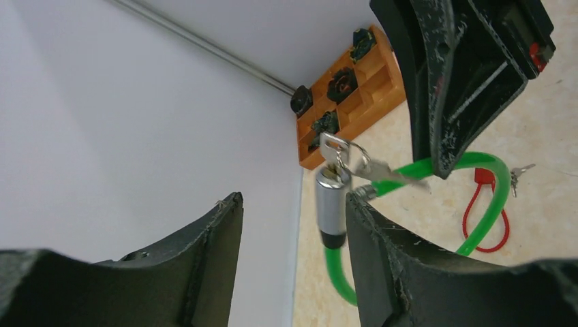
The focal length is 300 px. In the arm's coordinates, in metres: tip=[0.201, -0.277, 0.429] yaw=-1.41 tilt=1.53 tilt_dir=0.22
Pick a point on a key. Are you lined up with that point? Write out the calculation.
Key: at (335, 150)
Going straight down, the gripper lands: right of the image
Gap right in the image ≈ 0.019 m, ignoring height (the point only appears left of the landing spot because of the viewpoint)
Gap up in the image ≈ 0.026 m
Image right, in the arm's axes = (cos(yaw), sin(yaw)) = (cos(-1.41), sin(-1.41)) = (0.160, -0.987)
Image up, in the arm's axes = (-sin(yaw), cos(yaw)) = (0.987, 0.160)
Move = gap right × image right + gap up × image up = 0.019 × (0.160, -0.987) + 0.026 × (0.987, 0.160) = (0.029, -0.015) m
Goal = tip + move = (0.201, -0.277) + (0.029, -0.015) = (0.230, -0.292) m
Distance to move = √(0.029² + (-0.015)²) = 0.033 m
Lined up (within 0.02 m)? 0.033 ≥ 0.02, so no
